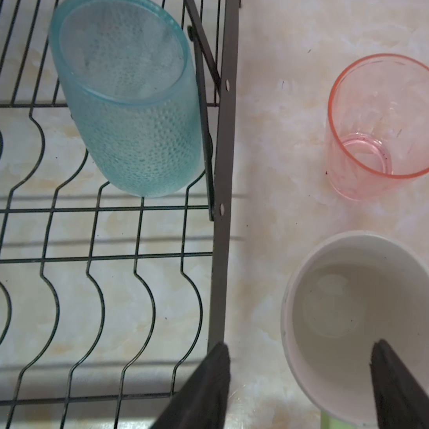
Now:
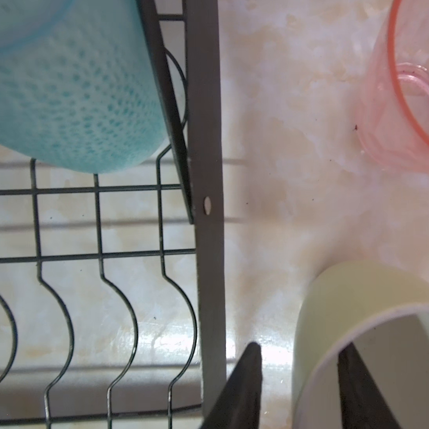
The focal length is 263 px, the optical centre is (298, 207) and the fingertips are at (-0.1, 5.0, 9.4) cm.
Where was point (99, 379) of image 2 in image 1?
[109, 374]
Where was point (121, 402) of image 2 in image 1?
[129, 390]
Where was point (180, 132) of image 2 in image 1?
[210, 161]
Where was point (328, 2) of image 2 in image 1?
[306, 98]
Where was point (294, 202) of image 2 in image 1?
[282, 225]
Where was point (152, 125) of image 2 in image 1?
[191, 161]
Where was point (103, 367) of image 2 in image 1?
[114, 363]
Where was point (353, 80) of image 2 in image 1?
[323, 143]
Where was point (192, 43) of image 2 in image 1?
[221, 118]
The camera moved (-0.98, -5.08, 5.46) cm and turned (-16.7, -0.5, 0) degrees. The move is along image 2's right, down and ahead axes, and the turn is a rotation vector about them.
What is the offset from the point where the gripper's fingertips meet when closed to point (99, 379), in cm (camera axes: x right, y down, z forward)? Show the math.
Match in image 1: (109, 374)
Lens distortion: small
With the camera's turn undone = (109, 374) rotated by (16.7, 0.5, 0) degrees = (135, 280)
Disparity in y = 280 - 379 = -99 px
Pixels from centre = 280 - 207 = 73 px
Depth = (focal length · move down - pixels from centre · move ahead) / disparity = (263 · (-5.08) - 73 · 5.46) / (-99) = (-1336.04 - 398.58) / (-99) = -1734.62 / (-99) = 17.5 cm
Right of the camera ≈ -13.3 cm
Down from the camera ≈ 10.7 cm
From the fingertips = (right, down, depth) - fingertips = (-13.3, 10.7, 17.5) - (-0.1, 5.0, 9.4) = (-13.2, 5.7, 8.1) cm
Is that point where the fingertips would close? no
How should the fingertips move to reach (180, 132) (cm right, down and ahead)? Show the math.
Match in image 1: (210, 161)
Lens distortion: small
With the camera's turn undone = (210, 161) rotated by (16.7, 0.5, 0) degrees = (204, 75)
Disparity in y = 75 - 132 = -57 px
Pixels from centre = 75 - 207 = -132 px
Depth = (focal length · move down - pixels from centre · move ahead) / disparity = (263 · (-5.08) - (-132) · 5.46) / (-57) = (-1336.04 - (-720.72)) / (-57) = -615.32 / (-57) = 10.8 cm
Right of the camera ≈ -4.9 cm
Down from the camera ≈ -2.9 cm
From the fingertips = (right, down, depth) - fingertips = (-4.9, -2.9, 10.8) - (-0.1, 5.0, 9.4) = (-4.8, -7.9, 1.4) cm
Is that point where the fingertips would close? no
